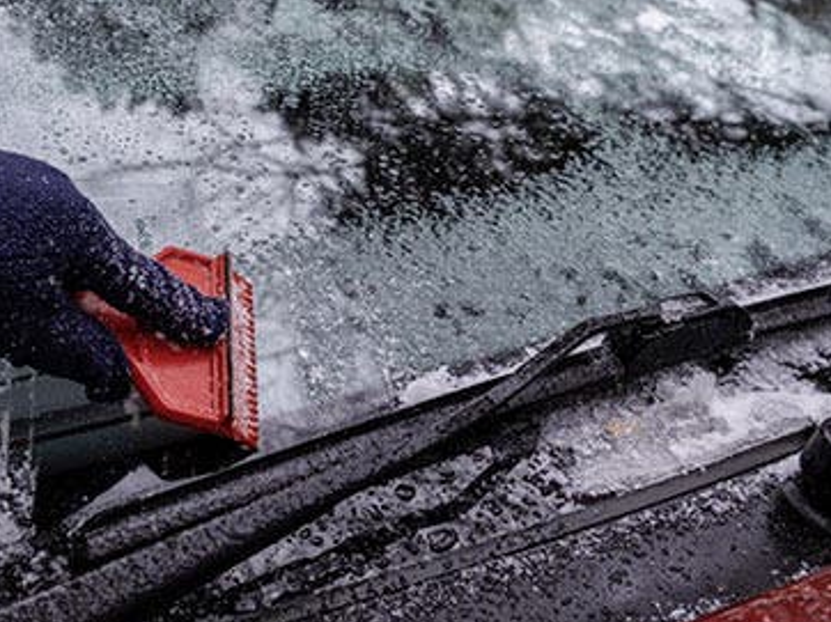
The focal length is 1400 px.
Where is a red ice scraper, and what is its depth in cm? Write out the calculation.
Pixel: (198, 368)
Endpoints: (164, 249), (223, 437)
Apparent size = sqrt((223 - 164)**2 + (437 - 249)**2) = 197 px
Physical size ~ 8.3 cm
Distance from the camera = focal length * physical size / apparent size = 1400 * 8.3 / 197 = 59.0 cm
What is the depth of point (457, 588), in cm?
53.4
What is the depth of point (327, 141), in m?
0.699
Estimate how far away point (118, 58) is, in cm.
70.9
